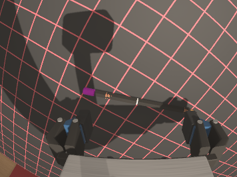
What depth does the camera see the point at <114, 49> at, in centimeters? 15.5
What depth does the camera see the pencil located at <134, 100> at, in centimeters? 17.0
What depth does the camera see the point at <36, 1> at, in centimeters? 13.8
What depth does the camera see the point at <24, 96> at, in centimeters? 19.6
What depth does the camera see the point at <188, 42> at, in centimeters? 14.2
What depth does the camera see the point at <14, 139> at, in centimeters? 24.8
